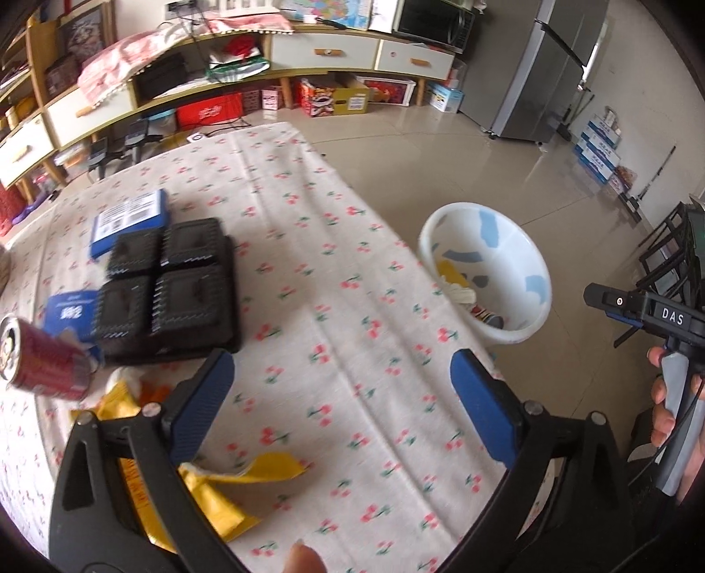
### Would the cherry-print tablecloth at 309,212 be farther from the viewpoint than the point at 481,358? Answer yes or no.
Yes

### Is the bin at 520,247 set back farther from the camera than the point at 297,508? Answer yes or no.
Yes

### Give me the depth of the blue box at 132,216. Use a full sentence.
Seen from the camera, the blue box at 132,216 lies at a depth of 19.9 centimetres.

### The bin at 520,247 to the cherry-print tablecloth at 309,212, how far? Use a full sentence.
A string stretched from the bin at 520,247 to the cherry-print tablecloth at 309,212 would measure 28.8 centimetres.

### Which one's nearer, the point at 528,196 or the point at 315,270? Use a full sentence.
Weighing the point at 528,196 against the point at 315,270 for camera distance, the nearer is the point at 315,270.

